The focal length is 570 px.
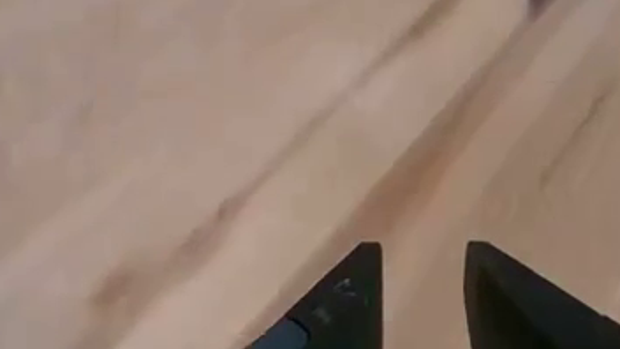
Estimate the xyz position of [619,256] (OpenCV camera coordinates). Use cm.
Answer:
(18.4, 4.9, 32.1)

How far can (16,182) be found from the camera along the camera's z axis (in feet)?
0.835

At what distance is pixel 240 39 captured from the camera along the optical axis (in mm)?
306

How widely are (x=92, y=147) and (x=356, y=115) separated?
131mm

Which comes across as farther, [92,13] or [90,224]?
[92,13]

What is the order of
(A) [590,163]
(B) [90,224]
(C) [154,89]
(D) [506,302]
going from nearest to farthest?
(D) [506,302] < (B) [90,224] < (C) [154,89] < (A) [590,163]

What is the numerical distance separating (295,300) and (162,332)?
0.192 feet

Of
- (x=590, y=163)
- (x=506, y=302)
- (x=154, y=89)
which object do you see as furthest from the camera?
(x=590, y=163)

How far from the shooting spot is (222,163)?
280 mm

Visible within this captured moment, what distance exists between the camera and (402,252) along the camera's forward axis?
287 mm

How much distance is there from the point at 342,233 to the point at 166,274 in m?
0.084

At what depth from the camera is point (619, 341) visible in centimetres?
6.4

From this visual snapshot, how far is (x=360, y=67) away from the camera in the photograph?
31.9 centimetres

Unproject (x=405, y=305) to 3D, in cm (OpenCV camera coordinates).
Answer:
(4.8, 6.5, 27.7)

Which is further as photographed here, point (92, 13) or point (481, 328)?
point (92, 13)

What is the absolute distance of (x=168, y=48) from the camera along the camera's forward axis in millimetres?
295

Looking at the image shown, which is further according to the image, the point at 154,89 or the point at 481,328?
the point at 154,89

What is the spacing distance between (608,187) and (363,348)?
1.042 feet

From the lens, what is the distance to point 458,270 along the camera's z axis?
29.2cm

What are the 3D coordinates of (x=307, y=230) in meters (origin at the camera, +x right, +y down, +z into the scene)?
(0.000, 0.027, 0.279)

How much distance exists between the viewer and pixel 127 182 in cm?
26.6

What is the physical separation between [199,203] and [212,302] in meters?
0.046

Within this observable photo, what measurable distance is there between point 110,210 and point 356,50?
15.6 centimetres
